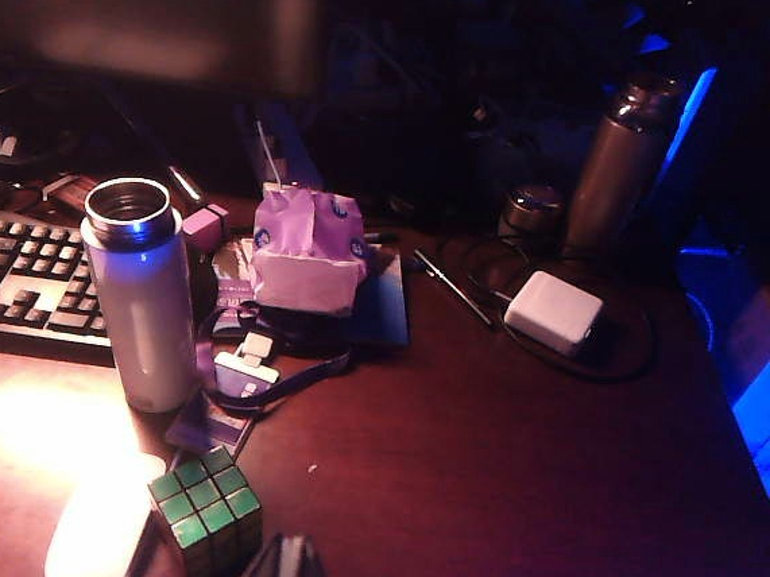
Input: Which way should the end effector shift to line up with the white mouse, left or right?
Output: left
Input: How far ahead of the fingertips, along the gripper's axis, is the white mouse? I need it in centimeters. Digits only.
Output: 23.6
